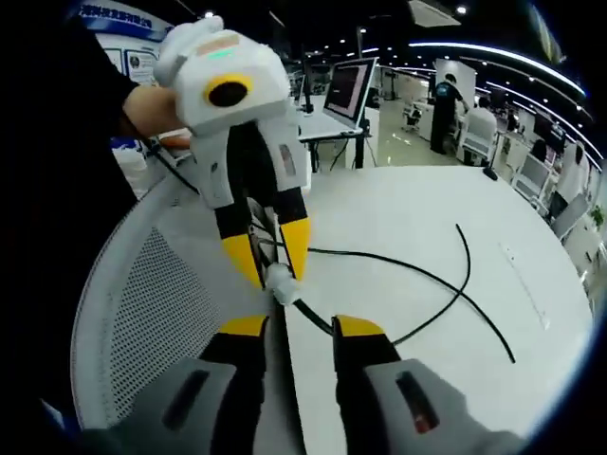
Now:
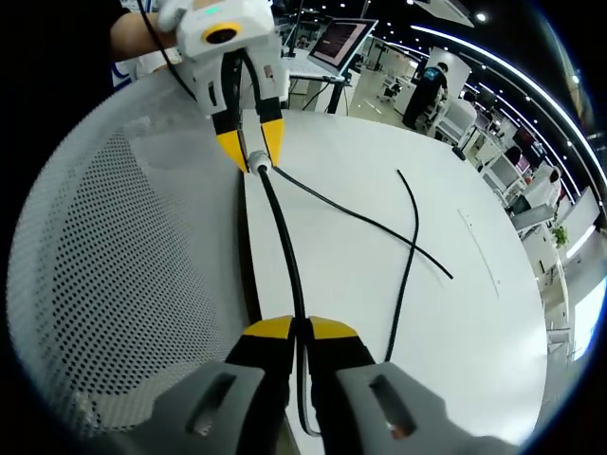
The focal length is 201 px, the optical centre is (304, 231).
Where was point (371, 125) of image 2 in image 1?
[401, 171]
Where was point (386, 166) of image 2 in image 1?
[422, 218]
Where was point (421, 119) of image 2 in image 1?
[447, 140]
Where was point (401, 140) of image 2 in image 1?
[434, 180]
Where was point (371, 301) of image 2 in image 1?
hidden
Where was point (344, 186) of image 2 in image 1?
[381, 254]
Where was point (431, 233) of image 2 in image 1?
[473, 284]
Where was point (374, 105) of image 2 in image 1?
[401, 137]
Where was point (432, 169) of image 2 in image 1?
[468, 204]
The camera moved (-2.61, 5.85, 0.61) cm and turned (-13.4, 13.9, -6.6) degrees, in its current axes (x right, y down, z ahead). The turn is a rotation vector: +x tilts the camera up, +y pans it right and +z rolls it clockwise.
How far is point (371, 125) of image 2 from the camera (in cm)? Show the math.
In image 1: (401, 171)
Lens distortion: too large to triangulate
Depth by eye ≈ 63.2 cm
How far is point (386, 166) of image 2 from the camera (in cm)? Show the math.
In image 1: (422, 218)
Lens distortion: too large to triangulate
Depth by eye ≈ 47.9 cm
